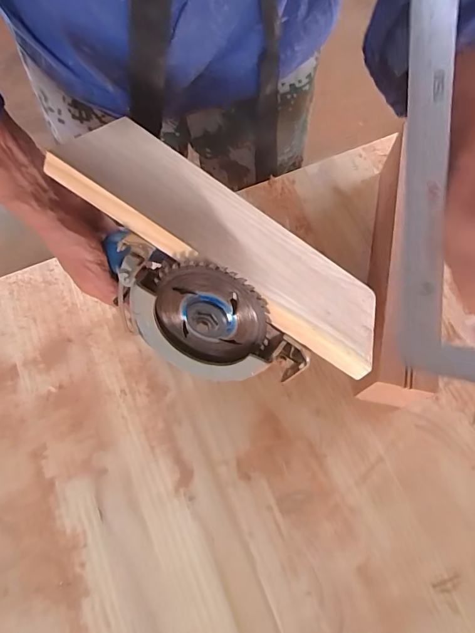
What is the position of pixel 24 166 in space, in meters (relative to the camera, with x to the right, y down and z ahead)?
(-0.186, -0.131, 0.347)

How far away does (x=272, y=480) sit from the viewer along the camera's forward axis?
0.415 m

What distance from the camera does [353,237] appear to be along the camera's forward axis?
0.512 meters

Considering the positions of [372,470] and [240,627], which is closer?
[240,627]

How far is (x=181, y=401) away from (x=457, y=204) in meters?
0.337

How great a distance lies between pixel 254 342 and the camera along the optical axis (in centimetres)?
33.1

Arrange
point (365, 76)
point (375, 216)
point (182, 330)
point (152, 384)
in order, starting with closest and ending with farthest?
point (182, 330)
point (152, 384)
point (375, 216)
point (365, 76)

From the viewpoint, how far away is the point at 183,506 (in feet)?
1.336

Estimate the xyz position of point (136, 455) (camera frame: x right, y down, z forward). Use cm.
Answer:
(-10.7, 14.8, 42.5)

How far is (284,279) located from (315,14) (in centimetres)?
28.3

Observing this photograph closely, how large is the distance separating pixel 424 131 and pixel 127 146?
0.244 metres

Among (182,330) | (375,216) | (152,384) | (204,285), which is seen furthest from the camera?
(375,216)

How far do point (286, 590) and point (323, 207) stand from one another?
0.438 meters

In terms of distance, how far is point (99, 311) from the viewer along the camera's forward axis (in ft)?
1.583

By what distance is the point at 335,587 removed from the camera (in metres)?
0.380

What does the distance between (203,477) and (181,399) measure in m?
0.086

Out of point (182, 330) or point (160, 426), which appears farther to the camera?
point (160, 426)

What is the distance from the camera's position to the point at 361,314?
14.34 inches

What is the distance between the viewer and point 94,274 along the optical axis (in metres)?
0.374

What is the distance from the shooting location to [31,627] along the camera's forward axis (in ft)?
1.210

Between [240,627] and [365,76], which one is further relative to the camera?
[365,76]

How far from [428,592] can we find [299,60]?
555 millimetres

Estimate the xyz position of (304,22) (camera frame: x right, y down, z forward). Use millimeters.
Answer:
(67, -297, 401)
